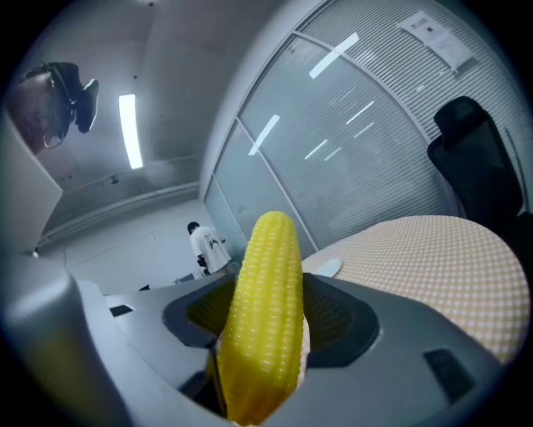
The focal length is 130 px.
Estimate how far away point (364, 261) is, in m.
0.433
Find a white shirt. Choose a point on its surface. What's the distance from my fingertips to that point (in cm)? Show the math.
Where the fingertips would meet: pixel (260, 272), depth ≈ 10.7 cm
White shirt: pixel (206, 242), depth ≈ 172.0 cm
Ahead = object depth - fingertip depth = 172.0 - 10.7 = 161.3 cm
Right of the fingertips ≈ -90.6 cm
Down from the fingertips ≈ 37.3 cm
Distance = √(ahead² + right² + down²) = √(161.3² + (-90.6)² + 37.3²) = 188.7 cm
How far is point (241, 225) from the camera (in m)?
1.880
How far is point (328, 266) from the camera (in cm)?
55.8
